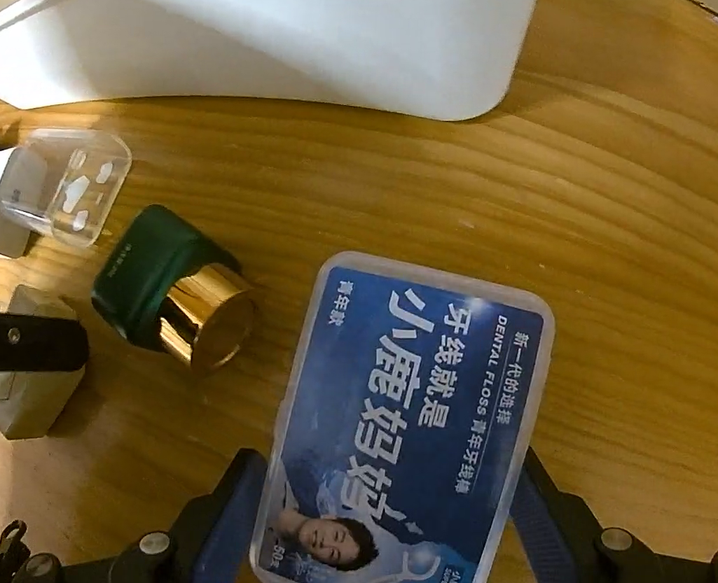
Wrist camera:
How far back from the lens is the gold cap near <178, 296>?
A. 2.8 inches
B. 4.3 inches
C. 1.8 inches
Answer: B. 4.3 inches
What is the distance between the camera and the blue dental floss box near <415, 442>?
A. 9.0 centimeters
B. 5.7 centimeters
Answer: A. 9.0 centimeters
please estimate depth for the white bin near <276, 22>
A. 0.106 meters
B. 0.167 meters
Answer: A. 0.106 meters
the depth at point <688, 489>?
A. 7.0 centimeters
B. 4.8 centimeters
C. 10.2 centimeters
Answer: C. 10.2 centimeters
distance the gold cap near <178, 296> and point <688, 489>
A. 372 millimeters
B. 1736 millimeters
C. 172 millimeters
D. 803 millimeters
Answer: C. 172 millimeters
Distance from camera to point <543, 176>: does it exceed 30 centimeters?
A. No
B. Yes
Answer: A. No
